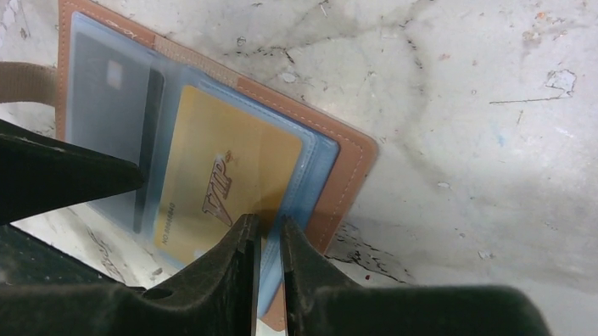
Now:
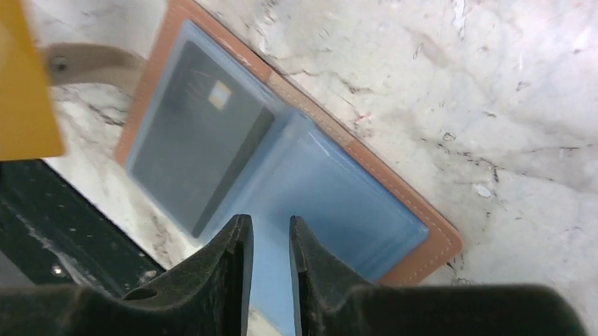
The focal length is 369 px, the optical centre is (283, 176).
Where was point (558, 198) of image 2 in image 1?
[343, 52]
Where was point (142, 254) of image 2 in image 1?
[99, 275]
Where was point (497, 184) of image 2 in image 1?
[294, 65]
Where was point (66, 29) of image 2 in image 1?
out of view
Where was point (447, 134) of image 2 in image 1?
[238, 40]
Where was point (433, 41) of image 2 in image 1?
out of view
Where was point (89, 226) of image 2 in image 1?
[55, 267]
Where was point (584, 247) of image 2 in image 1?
[387, 88]
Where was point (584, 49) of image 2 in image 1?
out of view
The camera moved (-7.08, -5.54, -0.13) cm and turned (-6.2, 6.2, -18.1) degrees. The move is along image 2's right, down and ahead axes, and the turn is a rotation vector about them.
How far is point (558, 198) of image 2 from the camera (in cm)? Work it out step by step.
In image 1: (343, 52)
Lens distortion: small
Without the rotation = (343, 52) rotated by (6.2, -6.2, 18.1) degrees = (347, 29)
Parallax in x = 347 - 558 = -211 px
Pixels from centre = 347 - 283 = 64 px
Depth = (focal length * move right - pixels from centre * move ahead) / parallax = (369 * (-7.08) - 64 * (-0.13)) / (-211) = (-2612.52 - (-8.32)) / (-211) = -2604.2 / (-211) = 12.3 cm
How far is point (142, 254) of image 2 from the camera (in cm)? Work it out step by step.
In image 1: (99, 275)
Lens distortion: small
Without the rotation = (99, 275) rotated by (6.2, -6.2, 18.1) degrees = (33, 168)
Parallax in x = 33 - 142 = -109 px
Pixels from centre = 33 - 283 = -250 px
Depth = (focal length * move right - pixels from centre * move ahead) / parallax = (369 * (-7.08) - (-250) * (-0.13)) / (-109) = (-2612.52 - 32.5) / (-109) = -2645.02 / (-109) = 24.3 cm
